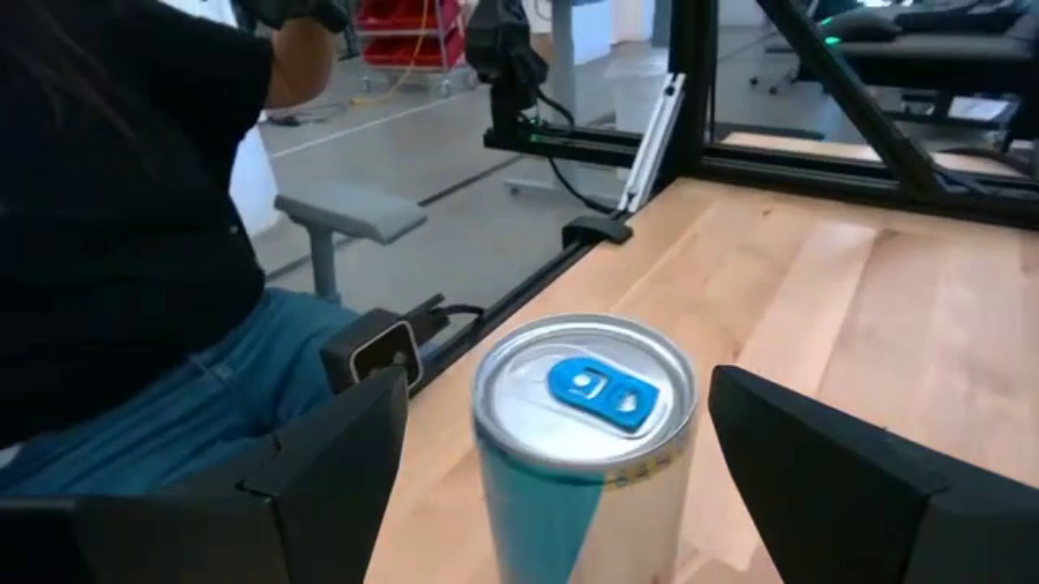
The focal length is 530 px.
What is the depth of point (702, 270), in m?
0.412
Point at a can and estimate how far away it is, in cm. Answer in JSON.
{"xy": [586, 399], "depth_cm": 11.7}
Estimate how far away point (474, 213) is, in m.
2.533
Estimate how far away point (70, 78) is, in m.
0.425
